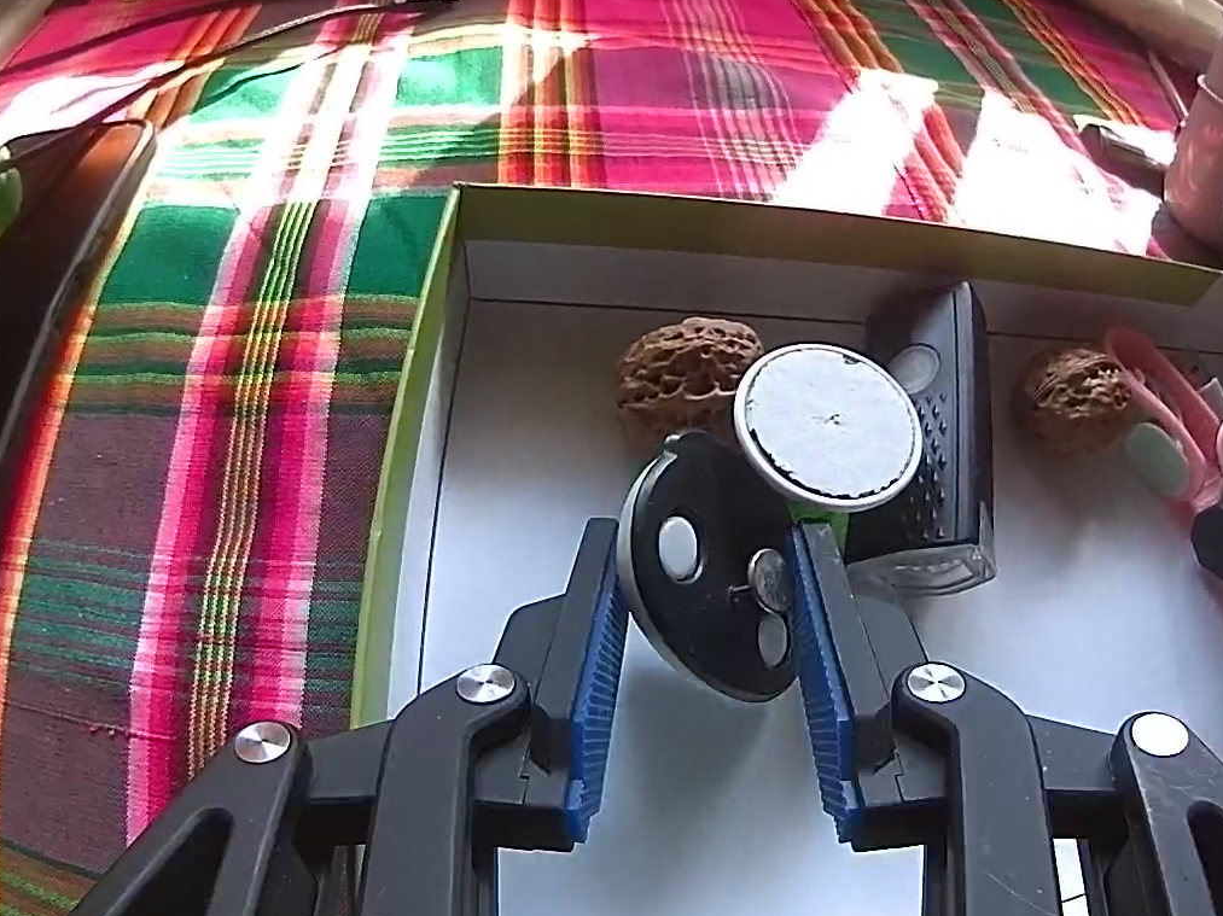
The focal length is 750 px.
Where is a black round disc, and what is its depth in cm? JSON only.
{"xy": [703, 514], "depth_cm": 11.3}
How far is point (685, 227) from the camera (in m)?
0.156
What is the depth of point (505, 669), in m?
0.080
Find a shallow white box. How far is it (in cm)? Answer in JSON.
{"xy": [709, 906], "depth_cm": 10.0}
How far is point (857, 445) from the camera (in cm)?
12.5
